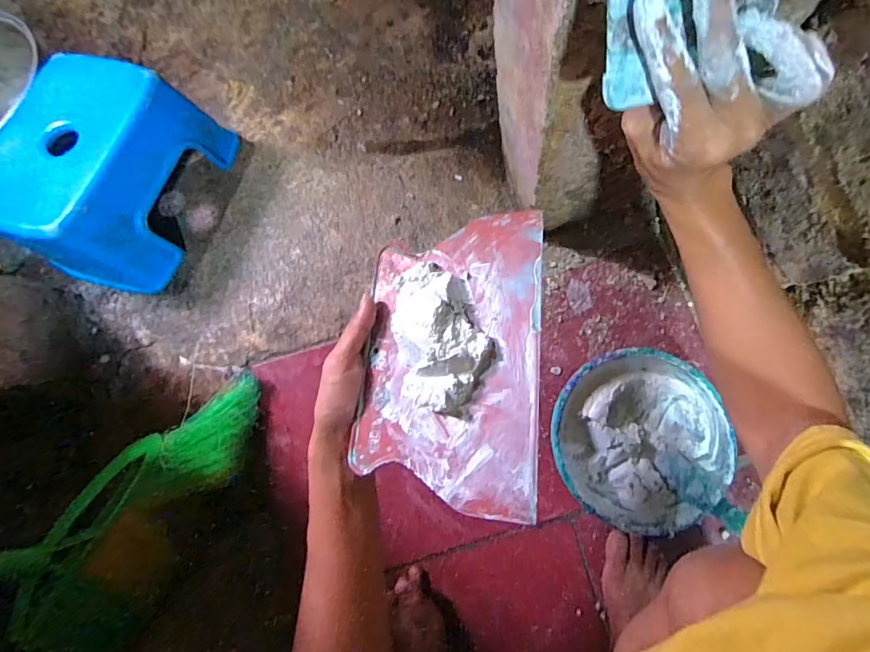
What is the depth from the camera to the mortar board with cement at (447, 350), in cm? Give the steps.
Edge pixels: (477, 218), (471, 517)
Real span across the view ~ 21.6 cm
Span in the image = sqrt((477 - 471)**2 + (517 - 218)**2) = 299 px
Focal length ~ 460 px
Depth = focal length * real span / span in the image = 460 * 21.6 / 299 = 33.2 cm
